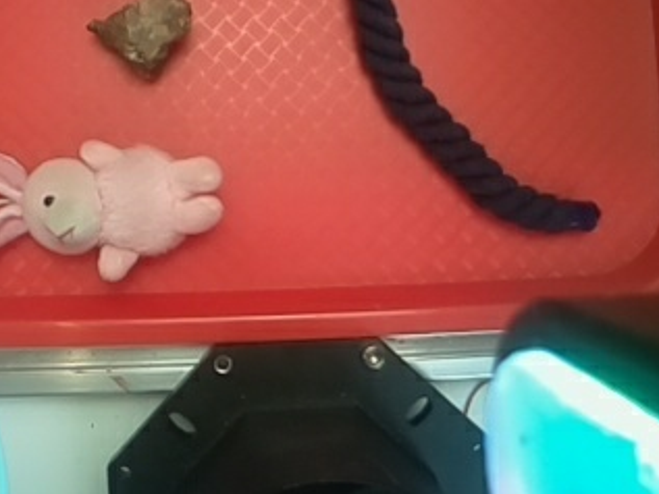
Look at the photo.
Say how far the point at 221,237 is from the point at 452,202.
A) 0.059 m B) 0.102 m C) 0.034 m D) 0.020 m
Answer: B
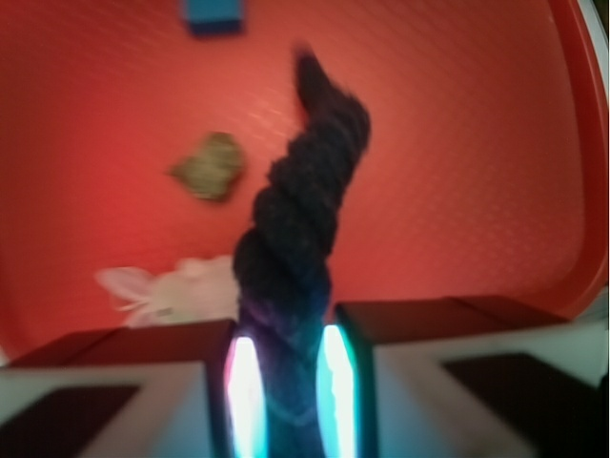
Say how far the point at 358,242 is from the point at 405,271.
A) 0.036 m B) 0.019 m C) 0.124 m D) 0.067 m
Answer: A
